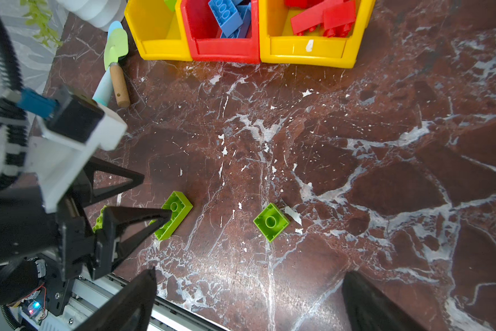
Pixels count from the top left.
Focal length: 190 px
- Specify the displacement of the fingertips to the wooden handle at pixel (117, 76), resolved along the gripper's left-right, up-down and forward-back axes. Use metres.
- 0.252 metres to the left, 0.073 metres up, 0.359 metres forward
- Figure out whether the small square lime green brick at pixel (271, 221) lies left or right of the hand.
- right
- What distance lies between the long lime green brick at pixel (177, 203) and the tips of the gripper in metres?
- roughly 0.214 metres
- How far away along the pointing direction is the small square lime green brick at pixel (271, 221) from the gripper fingertips in metres?
- roughly 0.122 metres
